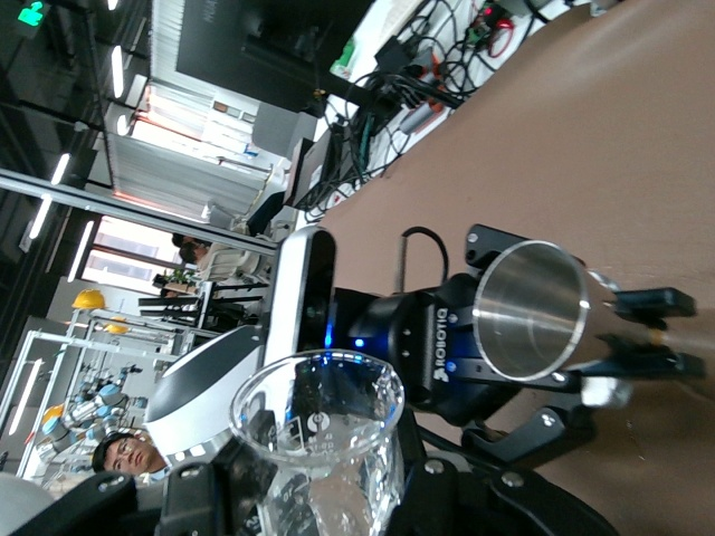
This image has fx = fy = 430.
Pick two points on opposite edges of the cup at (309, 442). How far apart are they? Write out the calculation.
Physical span ≈ 4.7 cm
Endpoints: (242, 442), (398, 442)
Span in the image = 398 − 242 = 156 px
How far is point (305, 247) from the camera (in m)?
0.256
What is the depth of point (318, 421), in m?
0.161
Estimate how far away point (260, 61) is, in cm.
86.0
